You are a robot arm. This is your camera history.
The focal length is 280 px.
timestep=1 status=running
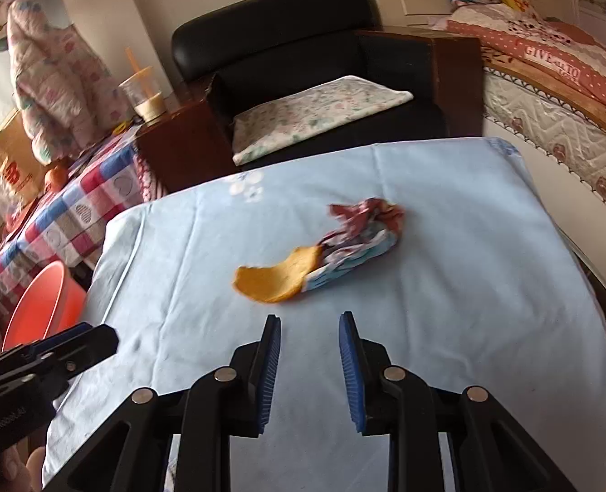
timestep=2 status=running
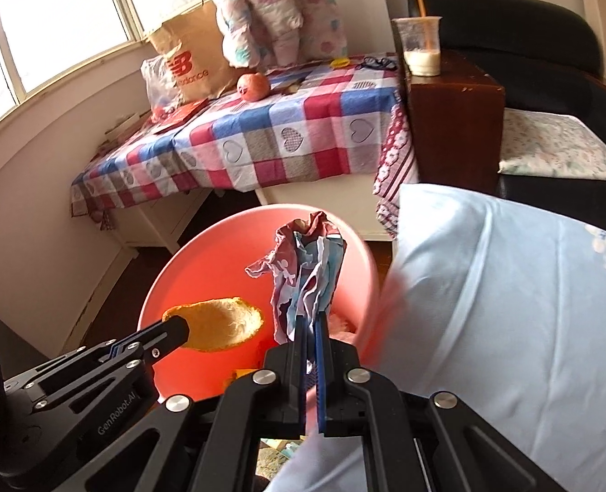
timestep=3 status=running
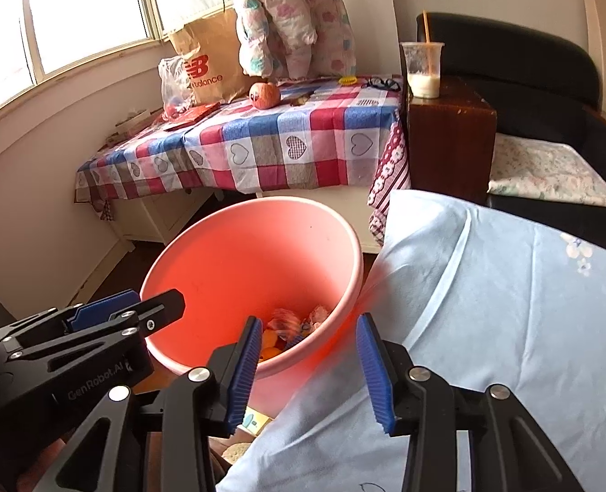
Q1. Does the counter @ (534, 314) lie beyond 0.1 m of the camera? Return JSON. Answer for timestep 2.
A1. {"estimate": true}

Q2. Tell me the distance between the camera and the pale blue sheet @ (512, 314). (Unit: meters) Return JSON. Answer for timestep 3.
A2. {"estimate_m": 0.194}

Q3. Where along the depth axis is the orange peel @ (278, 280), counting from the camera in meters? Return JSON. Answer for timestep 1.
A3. {"estimate_m": 0.209}

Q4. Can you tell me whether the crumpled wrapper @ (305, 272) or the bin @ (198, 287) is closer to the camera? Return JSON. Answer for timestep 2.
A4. {"estimate": "crumpled wrapper"}

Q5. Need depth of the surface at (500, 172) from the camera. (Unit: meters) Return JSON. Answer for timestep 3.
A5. {"estimate_m": 0.503}

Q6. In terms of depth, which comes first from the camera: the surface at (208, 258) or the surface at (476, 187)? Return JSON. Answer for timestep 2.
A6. {"estimate": "surface at (208, 258)"}

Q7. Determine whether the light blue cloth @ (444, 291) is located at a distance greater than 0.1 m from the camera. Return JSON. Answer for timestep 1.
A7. {"estimate": true}

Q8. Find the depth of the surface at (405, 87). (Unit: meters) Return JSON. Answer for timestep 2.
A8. {"estimate_m": 0.451}

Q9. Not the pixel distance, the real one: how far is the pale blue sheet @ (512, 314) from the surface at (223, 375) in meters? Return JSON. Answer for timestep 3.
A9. {"estimate_m": 0.243}

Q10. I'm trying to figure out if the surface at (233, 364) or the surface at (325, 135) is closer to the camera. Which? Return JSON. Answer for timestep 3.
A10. {"estimate": "surface at (233, 364)"}

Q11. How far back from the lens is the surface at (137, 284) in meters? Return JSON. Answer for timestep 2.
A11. {"estimate_m": 1.106}

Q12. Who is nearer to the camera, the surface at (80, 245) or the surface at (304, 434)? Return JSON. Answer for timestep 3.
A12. {"estimate": "surface at (304, 434)"}

